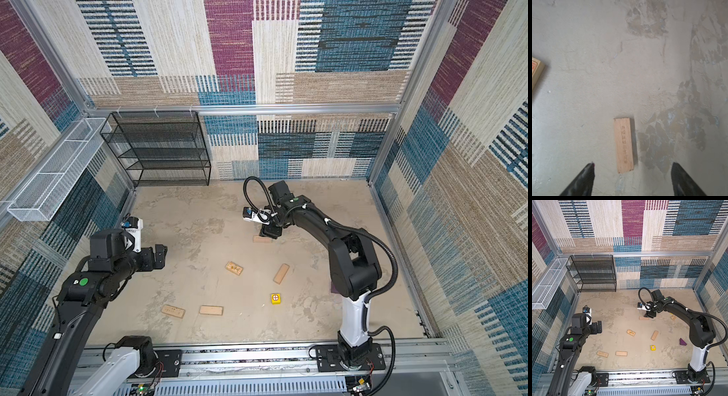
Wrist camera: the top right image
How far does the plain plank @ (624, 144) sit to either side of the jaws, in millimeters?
11 mm to the left
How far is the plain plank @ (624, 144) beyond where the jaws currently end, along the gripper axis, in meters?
0.072 m
